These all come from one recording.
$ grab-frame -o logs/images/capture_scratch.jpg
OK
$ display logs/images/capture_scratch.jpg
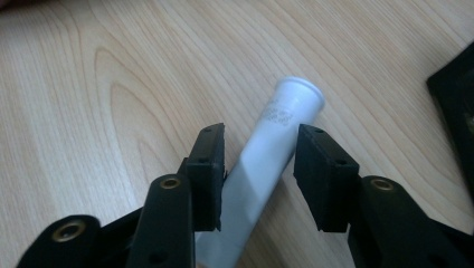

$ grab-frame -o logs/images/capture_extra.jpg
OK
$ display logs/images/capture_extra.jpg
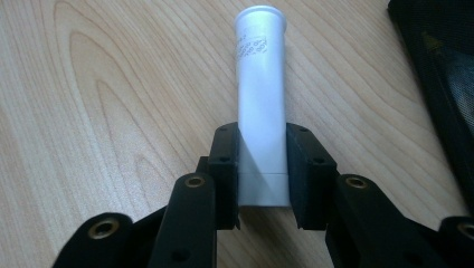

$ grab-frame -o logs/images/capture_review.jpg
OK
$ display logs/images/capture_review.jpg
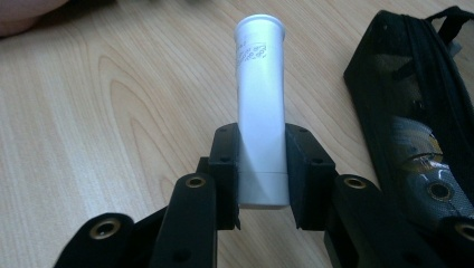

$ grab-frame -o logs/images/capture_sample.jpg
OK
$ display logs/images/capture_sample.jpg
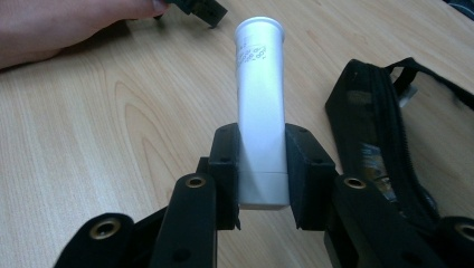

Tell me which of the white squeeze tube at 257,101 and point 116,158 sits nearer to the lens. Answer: the white squeeze tube at 257,101
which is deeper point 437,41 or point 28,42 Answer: point 437,41
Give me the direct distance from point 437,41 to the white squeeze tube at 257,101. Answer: 34.7 centimetres
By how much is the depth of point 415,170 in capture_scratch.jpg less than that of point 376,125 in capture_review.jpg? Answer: 3.1 centimetres
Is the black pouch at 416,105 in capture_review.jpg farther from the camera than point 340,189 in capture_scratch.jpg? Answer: yep
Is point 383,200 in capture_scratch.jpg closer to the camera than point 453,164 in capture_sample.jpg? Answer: yep
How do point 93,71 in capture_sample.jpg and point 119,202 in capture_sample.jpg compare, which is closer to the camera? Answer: point 119,202 in capture_sample.jpg
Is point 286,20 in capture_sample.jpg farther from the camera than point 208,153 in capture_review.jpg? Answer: yep
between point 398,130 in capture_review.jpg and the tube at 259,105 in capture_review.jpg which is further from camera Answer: point 398,130 in capture_review.jpg
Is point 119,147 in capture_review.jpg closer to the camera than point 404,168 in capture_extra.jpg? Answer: nope
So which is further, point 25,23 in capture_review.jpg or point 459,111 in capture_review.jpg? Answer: point 25,23 in capture_review.jpg
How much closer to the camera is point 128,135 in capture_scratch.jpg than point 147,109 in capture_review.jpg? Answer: 5.1 centimetres
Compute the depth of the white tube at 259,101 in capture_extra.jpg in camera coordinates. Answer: 9.4 centimetres
